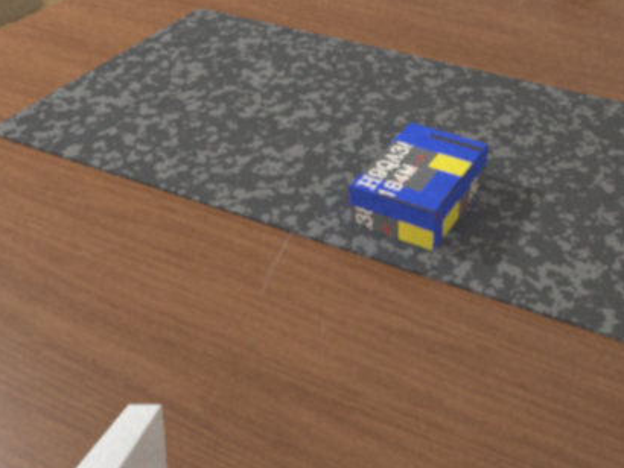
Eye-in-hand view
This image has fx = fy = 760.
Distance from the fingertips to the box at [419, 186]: 0.25 meters.
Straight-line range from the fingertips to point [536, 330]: 0.22 meters.
